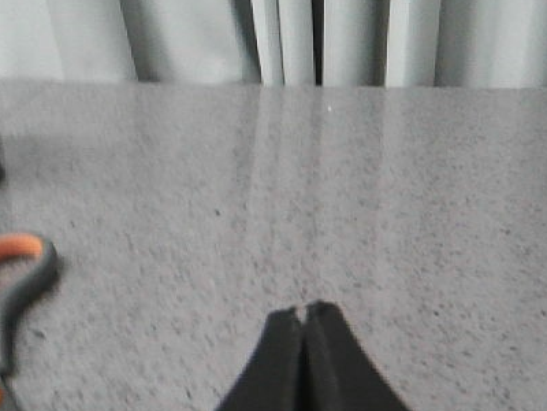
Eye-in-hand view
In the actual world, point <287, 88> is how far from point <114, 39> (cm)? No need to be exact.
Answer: 16 cm
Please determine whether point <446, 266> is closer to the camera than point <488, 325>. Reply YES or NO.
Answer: NO
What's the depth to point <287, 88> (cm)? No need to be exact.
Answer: 59 cm
